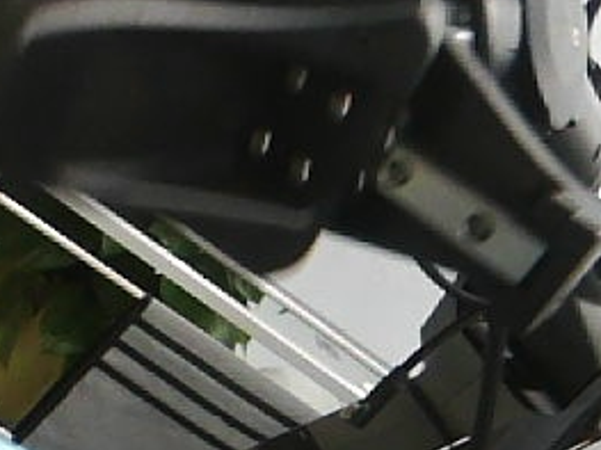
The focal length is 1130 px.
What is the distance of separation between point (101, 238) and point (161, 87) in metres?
1.33

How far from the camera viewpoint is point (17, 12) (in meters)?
0.14

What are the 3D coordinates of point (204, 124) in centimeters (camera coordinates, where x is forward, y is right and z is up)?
(18.7, -1.6, 1.7)

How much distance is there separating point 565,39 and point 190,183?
0.22 meters

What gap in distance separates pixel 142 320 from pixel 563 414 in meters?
0.91

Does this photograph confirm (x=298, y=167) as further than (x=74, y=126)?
Yes

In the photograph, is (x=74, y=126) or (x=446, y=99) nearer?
(x=74, y=126)

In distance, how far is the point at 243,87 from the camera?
0.613ft

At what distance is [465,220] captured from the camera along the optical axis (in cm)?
37.3

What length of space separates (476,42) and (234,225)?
0.377ft

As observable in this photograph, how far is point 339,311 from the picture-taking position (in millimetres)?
1412

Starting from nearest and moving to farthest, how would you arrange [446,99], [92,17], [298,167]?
[92,17] < [298,167] < [446,99]

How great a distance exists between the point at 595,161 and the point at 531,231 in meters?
0.05

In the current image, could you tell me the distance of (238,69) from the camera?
183 mm

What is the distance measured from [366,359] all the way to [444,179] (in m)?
1.20

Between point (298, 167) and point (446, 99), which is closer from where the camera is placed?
point (298, 167)

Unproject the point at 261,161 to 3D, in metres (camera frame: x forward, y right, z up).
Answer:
(0.203, -0.007, 0.011)

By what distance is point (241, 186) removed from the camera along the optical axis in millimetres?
206

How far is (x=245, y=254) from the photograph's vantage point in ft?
0.79

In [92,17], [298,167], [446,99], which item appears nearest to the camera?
[92,17]

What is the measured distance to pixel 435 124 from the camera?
243 millimetres

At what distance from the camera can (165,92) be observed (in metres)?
0.17

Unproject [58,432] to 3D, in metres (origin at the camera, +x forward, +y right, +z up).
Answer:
(1.418, -0.309, -0.268)
